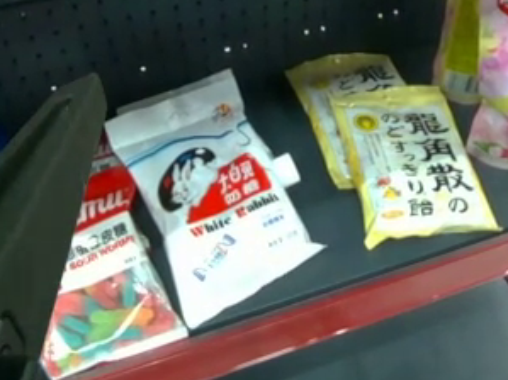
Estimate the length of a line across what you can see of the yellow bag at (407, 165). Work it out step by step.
Actual size ≈ 12.2 cm
Opposite edges: (353, 179), (466, 152)
Apparent size = √((466 - 353)² + (179 - 152)²) = 116 px
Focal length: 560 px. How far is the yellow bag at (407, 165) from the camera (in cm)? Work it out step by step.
Distance = focal length × actual size / apparent size = 560 × 12.2 / 116 = 58.9 cm
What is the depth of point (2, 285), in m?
0.081
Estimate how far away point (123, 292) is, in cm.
46.4
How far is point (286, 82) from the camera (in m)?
0.656
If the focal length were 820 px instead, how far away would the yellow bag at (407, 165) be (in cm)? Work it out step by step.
Distance = focal length × actual size / apparent size = 820 × 12.2 / 116 = 86.2 cm
